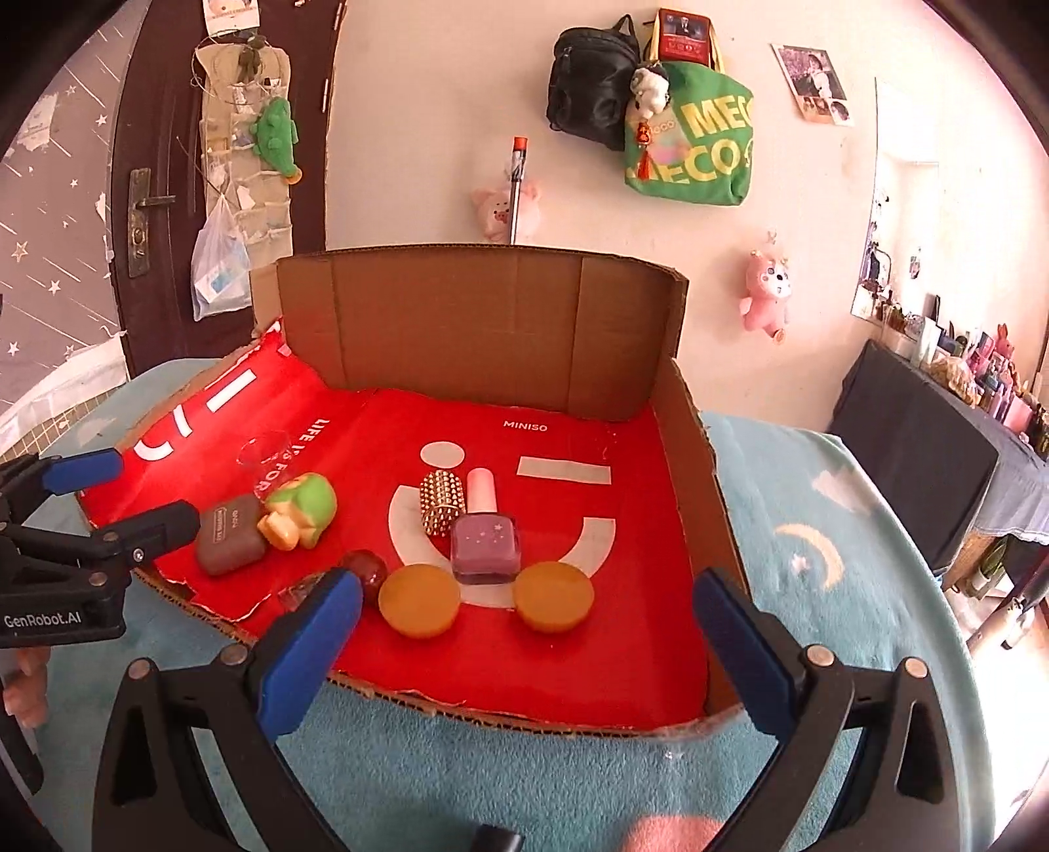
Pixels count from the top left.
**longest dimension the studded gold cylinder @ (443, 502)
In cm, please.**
3.8

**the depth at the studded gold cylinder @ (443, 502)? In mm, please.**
214

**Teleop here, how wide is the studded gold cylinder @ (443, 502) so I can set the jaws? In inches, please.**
1.0

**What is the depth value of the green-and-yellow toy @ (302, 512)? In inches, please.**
7.1

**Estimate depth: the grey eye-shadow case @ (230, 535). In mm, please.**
177

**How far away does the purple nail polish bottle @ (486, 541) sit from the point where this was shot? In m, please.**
0.196

